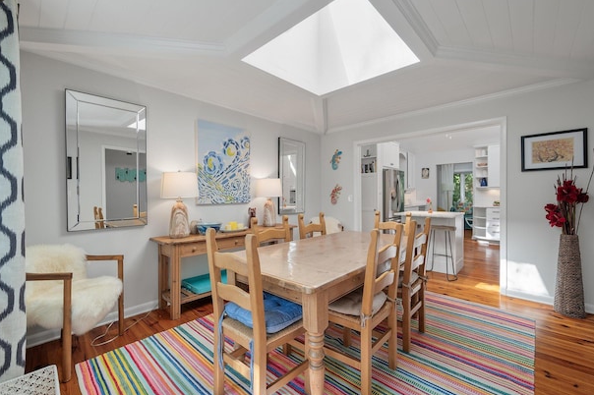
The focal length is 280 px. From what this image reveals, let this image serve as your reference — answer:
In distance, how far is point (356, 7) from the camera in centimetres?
276

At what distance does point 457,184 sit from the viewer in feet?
25.9

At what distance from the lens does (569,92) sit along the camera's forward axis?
2758mm

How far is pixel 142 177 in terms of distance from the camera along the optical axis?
281 cm

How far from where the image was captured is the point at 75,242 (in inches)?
96.1

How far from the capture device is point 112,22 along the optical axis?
75.2 inches

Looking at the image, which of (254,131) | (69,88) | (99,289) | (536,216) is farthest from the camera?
(254,131)

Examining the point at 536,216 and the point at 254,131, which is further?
the point at 254,131

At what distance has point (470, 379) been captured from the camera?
1.73 metres

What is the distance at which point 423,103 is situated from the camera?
358 cm

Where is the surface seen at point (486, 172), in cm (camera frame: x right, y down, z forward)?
(464, -61, 670)

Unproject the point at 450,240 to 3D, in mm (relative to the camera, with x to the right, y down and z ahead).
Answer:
(2217, 616, 3935)

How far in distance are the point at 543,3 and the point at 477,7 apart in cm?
37

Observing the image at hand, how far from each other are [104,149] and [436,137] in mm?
6528

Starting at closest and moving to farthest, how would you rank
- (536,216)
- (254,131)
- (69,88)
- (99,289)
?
(99,289) < (69,88) < (536,216) < (254,131)

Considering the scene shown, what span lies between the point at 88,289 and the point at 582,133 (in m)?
4.60

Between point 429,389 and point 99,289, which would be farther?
point 99,289

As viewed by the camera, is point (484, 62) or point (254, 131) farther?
point (254, 131)

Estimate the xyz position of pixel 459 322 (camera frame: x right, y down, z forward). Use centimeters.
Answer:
(148, 114, 248)

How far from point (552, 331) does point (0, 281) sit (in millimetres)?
3917

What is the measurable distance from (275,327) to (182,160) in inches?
92.2

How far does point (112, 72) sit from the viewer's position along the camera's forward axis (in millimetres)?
2619

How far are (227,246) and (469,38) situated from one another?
9.57 ft
